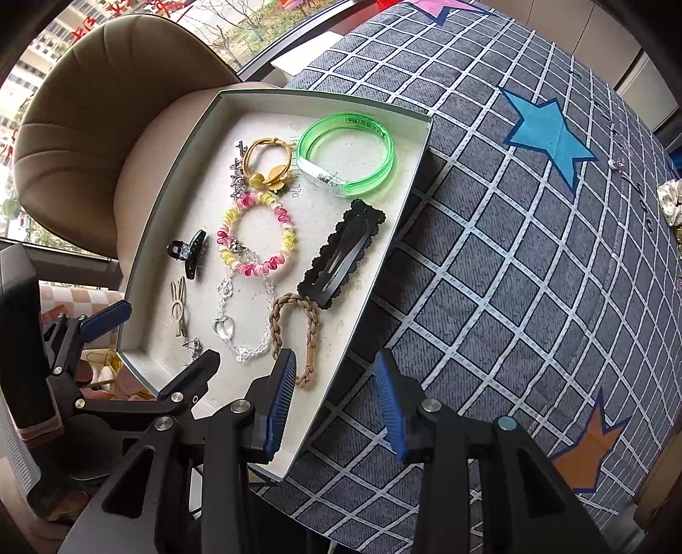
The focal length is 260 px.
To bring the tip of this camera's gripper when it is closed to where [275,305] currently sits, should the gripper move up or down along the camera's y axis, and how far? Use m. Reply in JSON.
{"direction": "up", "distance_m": 0.025}

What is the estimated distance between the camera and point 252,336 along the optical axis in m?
0.20

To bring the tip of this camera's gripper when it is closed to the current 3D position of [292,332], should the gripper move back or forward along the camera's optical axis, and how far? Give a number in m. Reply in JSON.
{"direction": "forward", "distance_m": 0.065}

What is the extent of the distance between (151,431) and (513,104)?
0.36 m

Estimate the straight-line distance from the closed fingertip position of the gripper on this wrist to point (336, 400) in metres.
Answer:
0.08

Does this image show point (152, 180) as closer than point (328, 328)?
No

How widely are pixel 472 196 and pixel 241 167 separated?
196 mm

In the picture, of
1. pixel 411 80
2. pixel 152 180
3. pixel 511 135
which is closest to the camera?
pixel 511 135

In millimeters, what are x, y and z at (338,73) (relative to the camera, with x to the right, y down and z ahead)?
(5, -231, 208)

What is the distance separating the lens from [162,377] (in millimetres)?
212

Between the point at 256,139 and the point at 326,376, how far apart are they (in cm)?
22.2

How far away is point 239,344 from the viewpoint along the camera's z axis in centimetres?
20.3

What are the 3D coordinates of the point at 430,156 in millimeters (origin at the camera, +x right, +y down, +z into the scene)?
(79, -110, 185)

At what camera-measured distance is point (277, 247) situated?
0.20 m

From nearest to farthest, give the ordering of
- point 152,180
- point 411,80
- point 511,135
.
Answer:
1. point 511,135
2. point 411,80
3. point 152,180

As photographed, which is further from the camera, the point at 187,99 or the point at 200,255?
the point at 187,99

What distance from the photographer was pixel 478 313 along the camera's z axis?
0.560 ft

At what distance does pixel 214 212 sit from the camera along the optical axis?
0.711 feet

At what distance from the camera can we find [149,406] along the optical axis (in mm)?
101

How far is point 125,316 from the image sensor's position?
17.5cm

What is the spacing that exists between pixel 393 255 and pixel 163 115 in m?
0.67

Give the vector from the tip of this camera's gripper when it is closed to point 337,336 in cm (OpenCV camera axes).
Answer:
(0.1, -0.3, 5.9)

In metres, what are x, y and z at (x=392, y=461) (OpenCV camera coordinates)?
(0.047, 0.137, 0.176)

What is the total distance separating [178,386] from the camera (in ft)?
0.40

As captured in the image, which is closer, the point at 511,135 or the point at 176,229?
the point at 511,135

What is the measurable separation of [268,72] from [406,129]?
0.97 metres

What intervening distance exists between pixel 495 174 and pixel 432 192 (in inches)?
2.50
